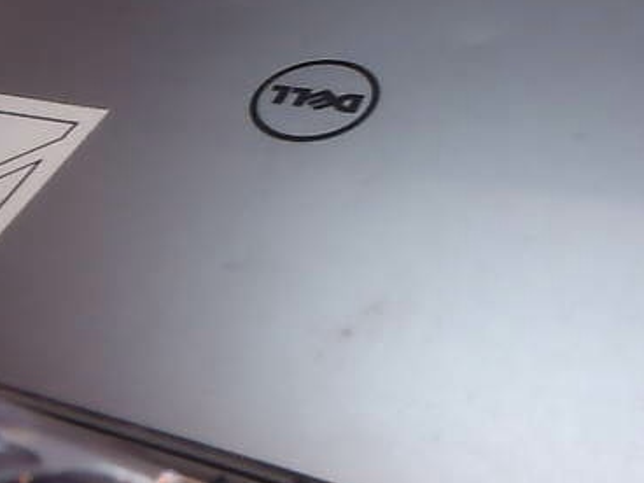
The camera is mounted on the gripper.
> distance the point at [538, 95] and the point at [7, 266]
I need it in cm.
15.2 centimeters
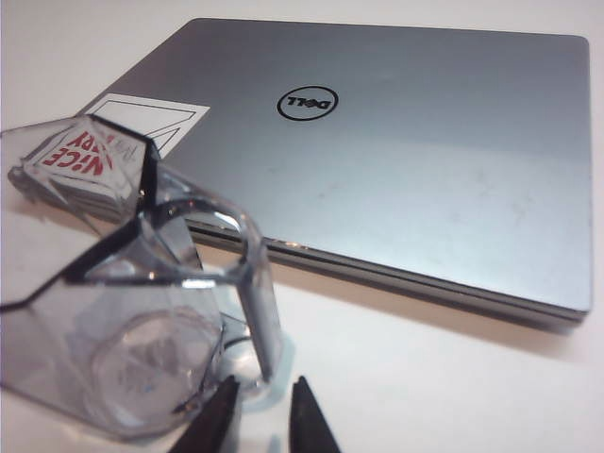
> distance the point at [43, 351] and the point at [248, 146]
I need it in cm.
16.9 centimeters
